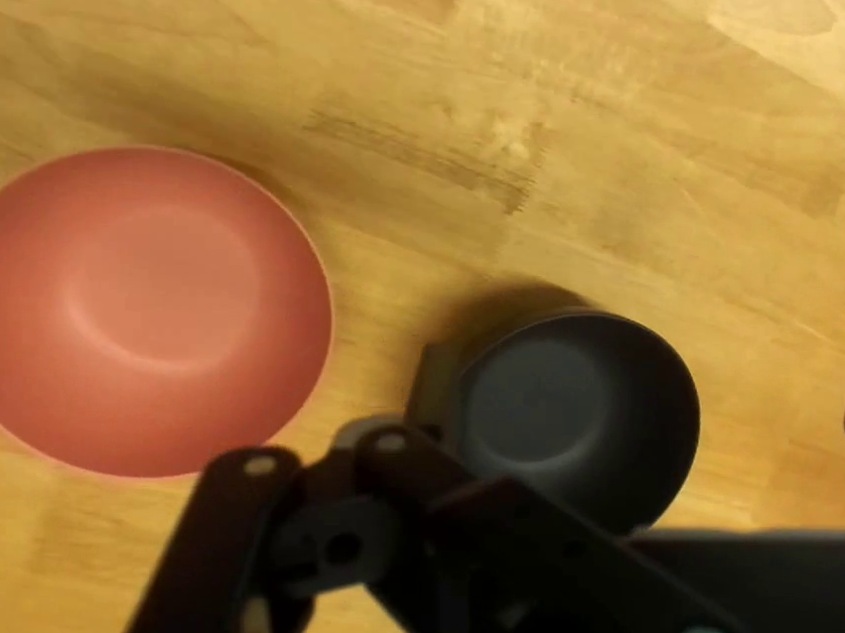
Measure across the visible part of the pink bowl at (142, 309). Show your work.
Real span ≈ 16.6 cm
Opposite edges: (137, 148), (137, 477)
Span in pixels = 477 − 148 = 329 px
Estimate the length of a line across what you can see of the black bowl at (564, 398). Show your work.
Real span ≈ 15.4 cm
Opposite edges: (472, 360), (692, 458)
Span in pixels = √((692 − 472)² + (458 − 360)²) = 241 px
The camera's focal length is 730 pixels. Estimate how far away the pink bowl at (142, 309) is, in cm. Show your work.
Distance = focal length × real span ÷ span in pixels = 730 × 16.6 ÷ 329 = 36.8 cm
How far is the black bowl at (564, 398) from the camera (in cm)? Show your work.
Distance = focal length × real span ÷ span in pixels = 730 × 15.4 ÷ 241 = 46.6 cm
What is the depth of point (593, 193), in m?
0.46
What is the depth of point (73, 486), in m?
0.42
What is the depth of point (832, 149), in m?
0.49
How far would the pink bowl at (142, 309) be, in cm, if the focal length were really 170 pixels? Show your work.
Distance = focal length × real span ÷ span in pixels = 170 × 16.6 ÷ 329 = 8.6 cm
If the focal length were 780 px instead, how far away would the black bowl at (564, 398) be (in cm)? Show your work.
Distance = focal length × real span ÷ span in pixels = 780 × 15.4 ÷ 241 = 49.8 cm
